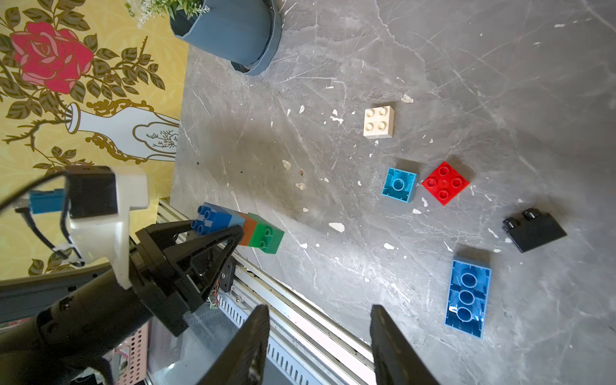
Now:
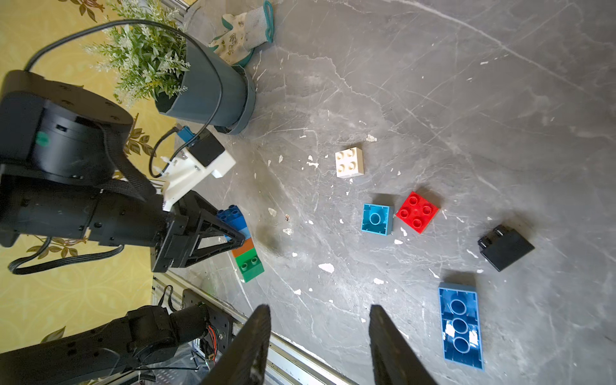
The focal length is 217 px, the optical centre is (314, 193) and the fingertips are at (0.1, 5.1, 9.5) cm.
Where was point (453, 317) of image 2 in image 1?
[461, 289]
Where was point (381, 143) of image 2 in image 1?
[418, 106]
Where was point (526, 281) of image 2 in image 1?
[543, 266]
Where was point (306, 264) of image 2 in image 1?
[316, 220]
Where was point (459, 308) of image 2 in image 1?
[469, 282]
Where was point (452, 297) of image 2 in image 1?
[463, 271]
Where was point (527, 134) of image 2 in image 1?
[587, 116]
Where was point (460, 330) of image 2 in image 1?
[466, 301]
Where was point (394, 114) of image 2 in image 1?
[438, 74]
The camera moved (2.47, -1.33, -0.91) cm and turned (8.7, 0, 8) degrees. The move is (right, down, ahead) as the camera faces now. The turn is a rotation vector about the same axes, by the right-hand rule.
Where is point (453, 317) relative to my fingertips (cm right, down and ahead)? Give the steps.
In image 1: (461, 289)
Lens distortion: small, but non-square pixels can throw off triangulation
Depth by eye: about 21.1 cm
Right of the camera: about 13.5 cm
Down from the camera: about 11.3 cm
Offset = (right, down, depth) - fingertips = (13.5, 11.3, 21.1) - (0.1, 5.1, 9.5) = (13.4, 6.2, 11.6) cm
Between the fingers? no
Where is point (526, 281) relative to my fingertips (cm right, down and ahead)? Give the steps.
In image 1: (543, 266)
Lens distortion: small
With the camera's turn undone = (543, 266) rotated by (-8.7, 0, -8) degrees = (566, 269)
Parallax in x = 566 - 526 = 40 px
Pixels from centre = 566 - 314 = 252 px
Depth = (focal length * move right - pixels from centre * move ahead) / parallax = (217 * 2.47 - 252 * (-0.91)) / 40 = (535.99 - (-229.32)) / 40 = 765.31 / 40 = 19.1 cm
Right of the camera: about 18.7 cm
Down from the camera: about 7.2 cm
Offset = (right, down, depth) - fingertips = (18.7, 7.2, 19.1) - (0.1, 5.1, 9.5) = (18.6, 2.1, 9.6) cm
Between the fingers? no
